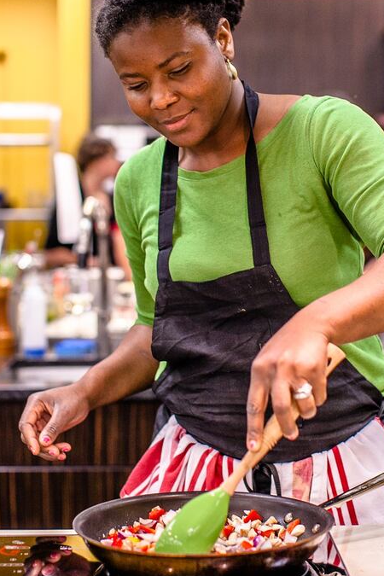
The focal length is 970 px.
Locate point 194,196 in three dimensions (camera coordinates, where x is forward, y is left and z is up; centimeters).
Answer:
(160, 0, 15)

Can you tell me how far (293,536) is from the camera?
1.17m

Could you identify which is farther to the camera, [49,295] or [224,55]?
[49,295]

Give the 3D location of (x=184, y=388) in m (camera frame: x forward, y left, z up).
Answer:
(1.63, 0.01, -0.17)

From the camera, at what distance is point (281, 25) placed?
689 cm

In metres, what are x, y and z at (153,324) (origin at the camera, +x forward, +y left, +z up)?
(1.71, 0.07, -0.07)

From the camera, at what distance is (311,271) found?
1505 mm

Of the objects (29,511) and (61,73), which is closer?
(29,511)

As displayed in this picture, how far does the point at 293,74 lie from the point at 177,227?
5.53 m

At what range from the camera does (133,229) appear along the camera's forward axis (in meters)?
1.77

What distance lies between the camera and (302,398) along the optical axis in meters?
1.06

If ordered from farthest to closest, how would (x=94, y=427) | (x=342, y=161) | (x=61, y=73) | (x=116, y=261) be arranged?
1. (x=61, y=73)
2. (x=116, y=261)
3. (x=94, y=427)
4. (x=342, y=161)

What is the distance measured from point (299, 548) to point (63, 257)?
4.79 metres

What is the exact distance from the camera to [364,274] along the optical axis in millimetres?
1235

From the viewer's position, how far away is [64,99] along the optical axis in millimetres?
7521

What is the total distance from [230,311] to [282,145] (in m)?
0.28

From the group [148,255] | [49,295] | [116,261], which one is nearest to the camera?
[148,255]

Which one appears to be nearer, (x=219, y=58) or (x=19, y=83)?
(x=219, y=58)

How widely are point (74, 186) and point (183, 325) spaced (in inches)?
104

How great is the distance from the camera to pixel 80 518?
3.85ft

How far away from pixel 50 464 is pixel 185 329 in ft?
3.76

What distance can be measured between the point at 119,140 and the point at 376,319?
5847mm

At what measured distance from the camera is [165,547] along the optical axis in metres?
1.11
